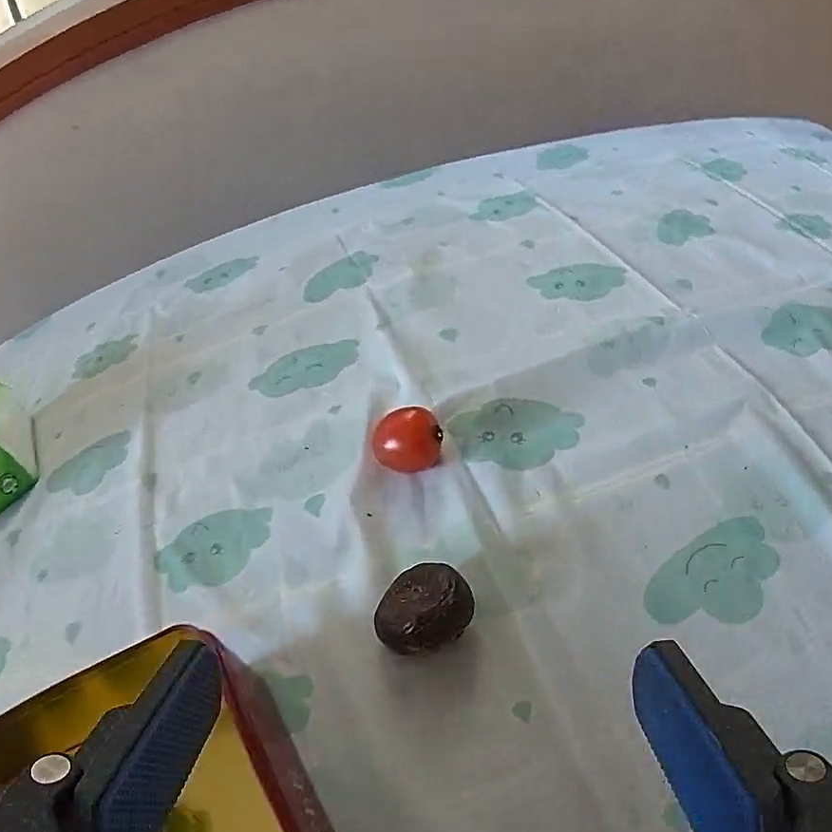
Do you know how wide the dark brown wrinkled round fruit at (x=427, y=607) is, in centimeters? Approximately 4.0 centimeters.
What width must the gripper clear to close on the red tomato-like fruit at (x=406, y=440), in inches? Maybe 1.3 inches.
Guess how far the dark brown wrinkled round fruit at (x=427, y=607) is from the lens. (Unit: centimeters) 21.1 centimeters.
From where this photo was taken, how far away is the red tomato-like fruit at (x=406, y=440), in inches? 10.8 inches.
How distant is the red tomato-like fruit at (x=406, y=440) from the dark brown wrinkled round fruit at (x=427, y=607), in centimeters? ~9.1 centimeters
